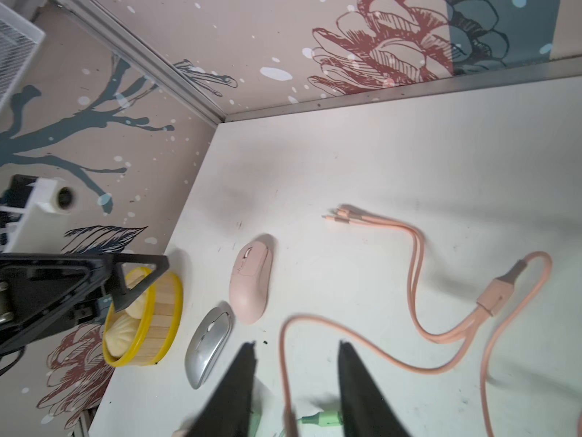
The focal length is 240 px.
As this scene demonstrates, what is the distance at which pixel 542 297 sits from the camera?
187mm

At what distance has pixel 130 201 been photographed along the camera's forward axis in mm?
576

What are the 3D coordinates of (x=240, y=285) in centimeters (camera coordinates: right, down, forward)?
(-6.9, 8.7, 34.4)

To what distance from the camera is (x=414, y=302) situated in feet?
0.788

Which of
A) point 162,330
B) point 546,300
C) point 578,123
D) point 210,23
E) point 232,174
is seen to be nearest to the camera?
point 546,300

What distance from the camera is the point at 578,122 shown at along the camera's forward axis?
20.6 cm

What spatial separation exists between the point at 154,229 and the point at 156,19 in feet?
1.359

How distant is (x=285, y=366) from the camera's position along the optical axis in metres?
0.303

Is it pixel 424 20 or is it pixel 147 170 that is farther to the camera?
pixel 147 170

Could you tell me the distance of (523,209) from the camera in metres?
0.210

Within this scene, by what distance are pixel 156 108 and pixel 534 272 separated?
2.292 ft

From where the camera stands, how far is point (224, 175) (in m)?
0.532

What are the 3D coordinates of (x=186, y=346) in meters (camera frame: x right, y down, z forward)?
(-0.179, 0.205, 0.429)

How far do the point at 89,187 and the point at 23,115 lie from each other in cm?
14.3

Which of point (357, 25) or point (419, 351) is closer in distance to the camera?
point (419, 351)

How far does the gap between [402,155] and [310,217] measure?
0.142 m

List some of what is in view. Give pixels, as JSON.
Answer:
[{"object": "peach rubbery multi-head cable", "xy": [417, 265]}]

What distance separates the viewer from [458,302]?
0.218 meters
